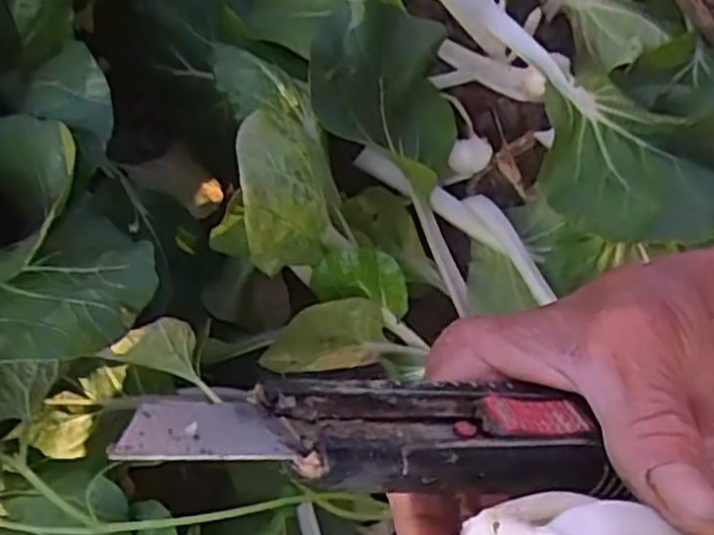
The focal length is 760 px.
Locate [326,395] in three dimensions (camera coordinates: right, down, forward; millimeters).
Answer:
(-7, 30, 175)

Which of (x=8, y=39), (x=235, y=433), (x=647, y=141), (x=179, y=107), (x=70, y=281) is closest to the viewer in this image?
(x=235, y=433)

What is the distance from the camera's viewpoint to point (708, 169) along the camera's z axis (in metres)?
0.433

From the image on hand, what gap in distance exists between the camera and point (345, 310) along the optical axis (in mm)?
401

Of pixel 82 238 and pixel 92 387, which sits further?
pixel 92 387

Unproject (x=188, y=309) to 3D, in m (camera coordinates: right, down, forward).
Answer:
(-0.102, 0.026, 0.455)

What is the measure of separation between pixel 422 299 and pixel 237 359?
0.408 feet

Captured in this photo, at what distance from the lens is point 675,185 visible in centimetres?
42.7

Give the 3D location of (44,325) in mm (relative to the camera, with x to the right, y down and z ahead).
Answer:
(-118, 22, 283)

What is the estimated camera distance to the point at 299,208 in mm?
335

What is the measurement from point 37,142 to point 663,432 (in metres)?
0.280

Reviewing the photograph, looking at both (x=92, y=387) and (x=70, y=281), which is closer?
(x=70, y=281)

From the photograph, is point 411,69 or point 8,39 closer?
point 8,39

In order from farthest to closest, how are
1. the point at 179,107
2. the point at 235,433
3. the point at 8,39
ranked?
the point at 179,107
the point at 8,39
the point at 235,433

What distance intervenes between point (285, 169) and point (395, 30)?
0.151 m

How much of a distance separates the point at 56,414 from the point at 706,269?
11.64 inches

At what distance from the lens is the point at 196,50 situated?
46.8 centimetres

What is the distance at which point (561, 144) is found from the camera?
0.453m

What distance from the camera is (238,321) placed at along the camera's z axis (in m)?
0.470

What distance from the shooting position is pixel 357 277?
0.393 m

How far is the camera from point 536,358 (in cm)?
21.1

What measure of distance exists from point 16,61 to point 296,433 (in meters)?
0.303

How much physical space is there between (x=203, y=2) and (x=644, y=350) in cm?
37.4
